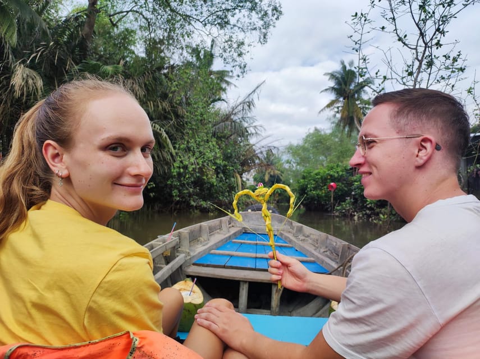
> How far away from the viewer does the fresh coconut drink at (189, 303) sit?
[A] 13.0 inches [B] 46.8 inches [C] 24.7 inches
[B] 46.8 inches
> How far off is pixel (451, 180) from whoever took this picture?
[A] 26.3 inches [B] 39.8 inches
[A] 26.3 inches
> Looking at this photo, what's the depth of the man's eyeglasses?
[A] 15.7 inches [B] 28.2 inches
[B] 28.2 inches
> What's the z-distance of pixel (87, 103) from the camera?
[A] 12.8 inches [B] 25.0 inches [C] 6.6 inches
[B] 25.0 inches
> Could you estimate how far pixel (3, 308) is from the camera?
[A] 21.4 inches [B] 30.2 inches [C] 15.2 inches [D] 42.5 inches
[A] 21.4 inches
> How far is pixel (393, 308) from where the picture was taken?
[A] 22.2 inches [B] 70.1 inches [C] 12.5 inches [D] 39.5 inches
[A] 22.2 inches
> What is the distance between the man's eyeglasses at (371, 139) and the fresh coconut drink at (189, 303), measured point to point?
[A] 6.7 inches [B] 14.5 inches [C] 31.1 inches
[C] 31.1 inches
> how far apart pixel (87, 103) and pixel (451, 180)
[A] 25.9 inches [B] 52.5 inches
[A] 25.9 inches
